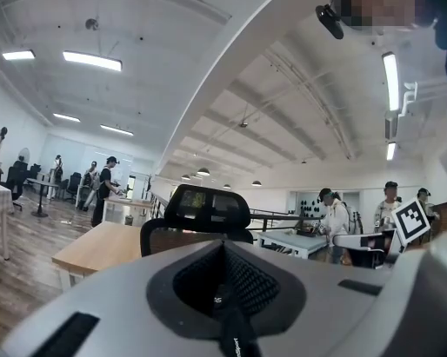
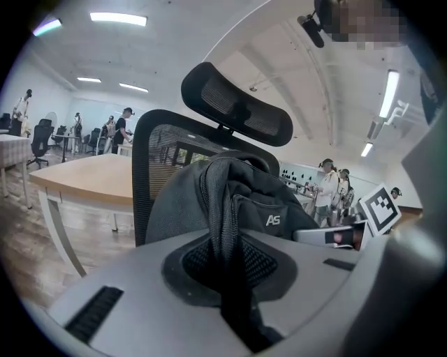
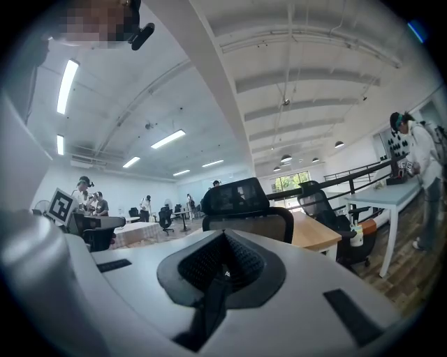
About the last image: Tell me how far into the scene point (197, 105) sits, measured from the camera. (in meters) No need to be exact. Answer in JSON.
{"result_m": 2.6}
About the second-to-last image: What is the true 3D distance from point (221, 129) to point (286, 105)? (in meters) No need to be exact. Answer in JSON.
{"result_m": 4.3}
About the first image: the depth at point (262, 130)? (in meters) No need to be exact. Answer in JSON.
{"result_m": 4.4}
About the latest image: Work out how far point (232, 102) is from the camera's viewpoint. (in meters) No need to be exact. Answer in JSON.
{"result_m": 1.1}
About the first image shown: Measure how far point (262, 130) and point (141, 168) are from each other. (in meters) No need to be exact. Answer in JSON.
{"result_m": 5.5}
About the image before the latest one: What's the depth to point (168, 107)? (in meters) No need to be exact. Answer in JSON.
{"result_m": 4.2}
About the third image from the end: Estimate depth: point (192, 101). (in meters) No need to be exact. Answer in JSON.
{"result_m": 1.3}
